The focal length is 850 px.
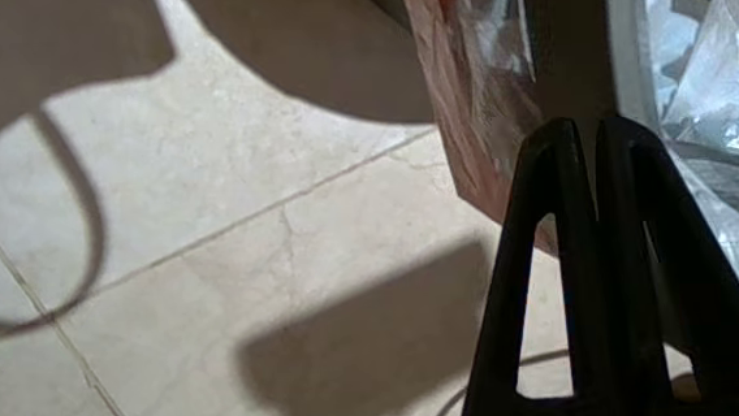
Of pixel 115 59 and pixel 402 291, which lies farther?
pixel 402 291

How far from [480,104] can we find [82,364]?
13.61 inches

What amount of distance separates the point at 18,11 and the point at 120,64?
0.044 meters

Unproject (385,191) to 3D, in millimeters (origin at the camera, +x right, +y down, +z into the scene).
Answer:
(9, -9, 455)

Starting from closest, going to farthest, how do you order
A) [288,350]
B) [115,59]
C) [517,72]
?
[517,72] → [115,59] → [288,350]

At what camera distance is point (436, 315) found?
498 millimetres

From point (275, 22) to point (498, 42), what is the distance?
283mm

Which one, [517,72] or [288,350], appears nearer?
[517,72]

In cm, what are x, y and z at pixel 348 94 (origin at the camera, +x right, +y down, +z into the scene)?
(-1.0, -5.7, 42.8)

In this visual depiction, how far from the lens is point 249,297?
0.455 meters

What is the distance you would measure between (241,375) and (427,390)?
114 mm

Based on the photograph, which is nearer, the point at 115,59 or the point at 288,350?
the point at 115,59

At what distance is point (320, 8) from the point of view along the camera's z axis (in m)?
0.408

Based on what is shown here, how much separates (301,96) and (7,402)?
202 mm

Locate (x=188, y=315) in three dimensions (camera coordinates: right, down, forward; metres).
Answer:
(-0.090, 0.054, 0.448)

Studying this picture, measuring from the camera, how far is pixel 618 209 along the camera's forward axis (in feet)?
0.348

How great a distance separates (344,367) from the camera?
1.610 feet

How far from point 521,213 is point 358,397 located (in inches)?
15.87

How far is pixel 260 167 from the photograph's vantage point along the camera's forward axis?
0.429 m

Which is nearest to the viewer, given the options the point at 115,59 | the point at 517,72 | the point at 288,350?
the point at 517,72

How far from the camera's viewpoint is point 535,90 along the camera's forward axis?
13.0 cm

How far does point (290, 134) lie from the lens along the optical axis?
0.427m

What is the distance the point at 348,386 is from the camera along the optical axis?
497mm
